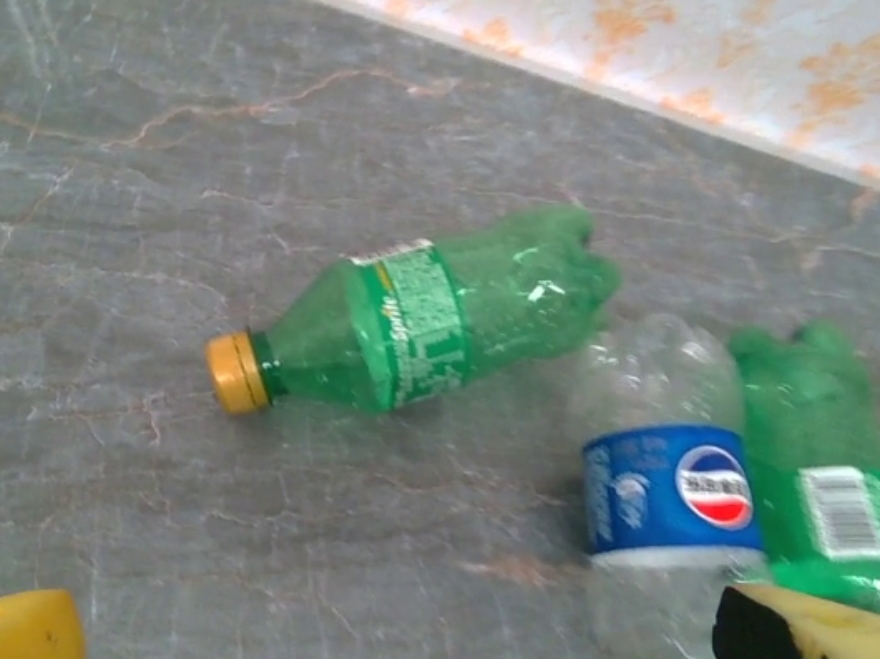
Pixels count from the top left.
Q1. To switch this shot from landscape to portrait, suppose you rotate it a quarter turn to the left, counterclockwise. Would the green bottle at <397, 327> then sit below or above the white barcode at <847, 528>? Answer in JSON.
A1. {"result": "below"}

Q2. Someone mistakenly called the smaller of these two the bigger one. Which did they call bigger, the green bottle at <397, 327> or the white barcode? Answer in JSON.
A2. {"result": "the white barcode"}

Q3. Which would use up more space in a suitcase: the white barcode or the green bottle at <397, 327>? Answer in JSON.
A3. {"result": "the green bottle"}

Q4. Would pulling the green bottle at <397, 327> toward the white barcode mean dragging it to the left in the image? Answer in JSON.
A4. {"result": "no"}

